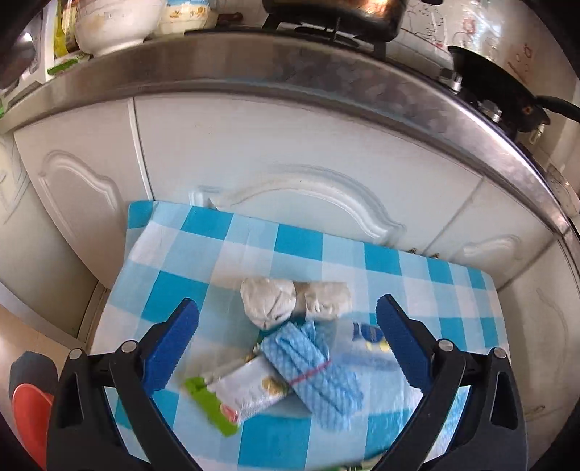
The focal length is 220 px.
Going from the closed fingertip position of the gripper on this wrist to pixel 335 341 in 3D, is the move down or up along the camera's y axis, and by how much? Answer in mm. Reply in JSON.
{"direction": "down", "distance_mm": 48}

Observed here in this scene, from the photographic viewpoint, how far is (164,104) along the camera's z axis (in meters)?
0.163

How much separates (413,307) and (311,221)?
0.169 meters

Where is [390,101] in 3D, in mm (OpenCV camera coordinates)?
(78, -101, 131)

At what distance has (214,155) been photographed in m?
0.210

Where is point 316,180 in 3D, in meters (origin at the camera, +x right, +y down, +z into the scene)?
(0.031, -0.059, 0.227)

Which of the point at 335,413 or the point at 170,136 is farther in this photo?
the point at 170,136

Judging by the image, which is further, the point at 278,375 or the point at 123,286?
the point at 123,286

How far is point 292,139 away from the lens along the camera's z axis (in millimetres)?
192

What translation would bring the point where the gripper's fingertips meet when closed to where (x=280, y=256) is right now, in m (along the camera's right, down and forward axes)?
(-0.007, -0.013, 0.114)

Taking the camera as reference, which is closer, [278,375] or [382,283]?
[278,375]

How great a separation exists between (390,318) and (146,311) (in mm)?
202

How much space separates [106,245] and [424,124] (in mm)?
566

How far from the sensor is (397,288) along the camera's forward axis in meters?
0.246

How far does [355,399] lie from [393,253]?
0.681ft

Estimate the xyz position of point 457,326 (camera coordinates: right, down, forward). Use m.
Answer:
(0.238, 0.126, 0.223)

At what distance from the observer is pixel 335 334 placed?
162 millimetres

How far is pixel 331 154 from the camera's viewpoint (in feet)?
0.661

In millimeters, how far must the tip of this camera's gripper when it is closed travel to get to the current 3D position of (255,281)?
60

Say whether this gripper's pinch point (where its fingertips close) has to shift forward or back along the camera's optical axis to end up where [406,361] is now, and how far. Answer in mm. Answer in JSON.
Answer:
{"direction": "back", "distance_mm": 61}

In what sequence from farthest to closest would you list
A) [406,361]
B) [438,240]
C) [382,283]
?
[438,240], [382,283], [406,361]

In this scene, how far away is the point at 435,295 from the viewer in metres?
0.250

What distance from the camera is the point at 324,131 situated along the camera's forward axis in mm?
183

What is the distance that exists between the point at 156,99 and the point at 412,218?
0.323 meters

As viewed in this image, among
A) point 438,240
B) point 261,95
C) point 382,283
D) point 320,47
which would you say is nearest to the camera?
point 320,47

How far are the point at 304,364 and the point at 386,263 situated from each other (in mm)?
181

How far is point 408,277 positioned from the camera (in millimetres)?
260
